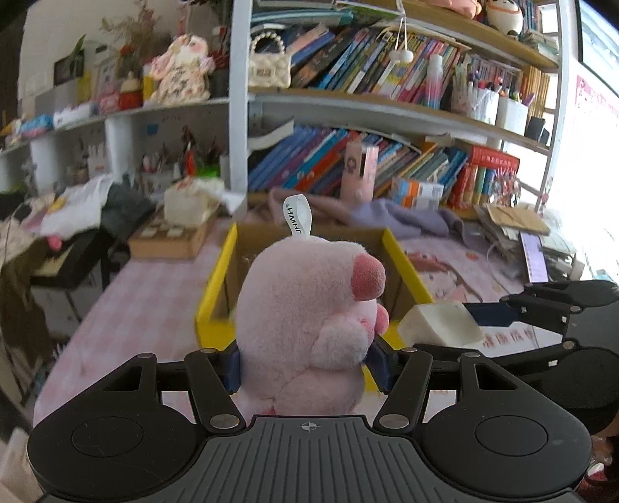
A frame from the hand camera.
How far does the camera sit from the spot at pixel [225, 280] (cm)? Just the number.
33.6

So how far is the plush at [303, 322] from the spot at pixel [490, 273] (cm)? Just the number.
62.1

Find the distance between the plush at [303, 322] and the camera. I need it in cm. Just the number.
9.9

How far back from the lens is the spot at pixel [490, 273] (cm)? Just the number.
56.5

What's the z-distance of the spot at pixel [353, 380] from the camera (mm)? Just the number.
104

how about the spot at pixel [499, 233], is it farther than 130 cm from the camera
Nope

